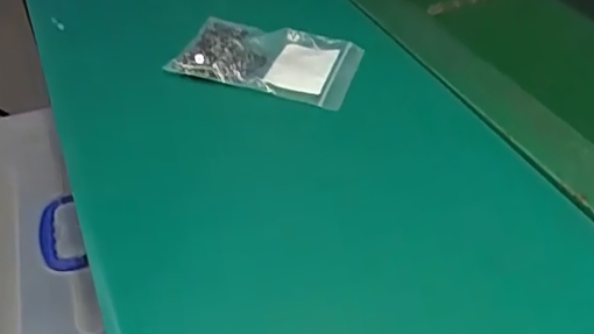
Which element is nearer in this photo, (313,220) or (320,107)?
(320,107)

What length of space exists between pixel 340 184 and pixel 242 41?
172 millimetres

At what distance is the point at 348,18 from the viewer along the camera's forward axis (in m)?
0.65

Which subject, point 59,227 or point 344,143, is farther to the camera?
point 59,227

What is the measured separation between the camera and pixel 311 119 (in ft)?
1.82

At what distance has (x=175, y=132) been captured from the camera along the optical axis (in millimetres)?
922

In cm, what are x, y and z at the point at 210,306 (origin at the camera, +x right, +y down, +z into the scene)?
(-12.2, 19.6, 91.1)

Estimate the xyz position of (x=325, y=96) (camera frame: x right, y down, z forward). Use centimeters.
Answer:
(2.3, -5.7, 52.3)

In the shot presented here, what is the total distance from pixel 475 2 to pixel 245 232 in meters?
0.37

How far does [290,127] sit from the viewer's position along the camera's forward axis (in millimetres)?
588

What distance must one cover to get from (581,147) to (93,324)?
1.919ft

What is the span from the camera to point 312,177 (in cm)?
66.5

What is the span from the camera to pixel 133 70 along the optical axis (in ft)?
2.87

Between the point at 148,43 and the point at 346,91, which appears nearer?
the point at 346,91

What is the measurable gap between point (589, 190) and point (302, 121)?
0.777 feet

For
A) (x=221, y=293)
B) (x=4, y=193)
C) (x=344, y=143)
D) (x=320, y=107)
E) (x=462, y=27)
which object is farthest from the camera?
(x=4, y=193)

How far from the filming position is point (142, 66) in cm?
86.8

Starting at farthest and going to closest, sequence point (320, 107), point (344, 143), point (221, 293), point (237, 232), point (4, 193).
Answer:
point (4, 193) > point (221, 293) > point (237, 232) > point (344, 143) > point (320, 107)

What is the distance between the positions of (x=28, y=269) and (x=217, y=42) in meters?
0.50

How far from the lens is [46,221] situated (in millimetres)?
933

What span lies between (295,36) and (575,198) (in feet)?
0.92

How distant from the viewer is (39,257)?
0.88m

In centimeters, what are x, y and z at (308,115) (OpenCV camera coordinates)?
(0.9, -4.3, 54.8)
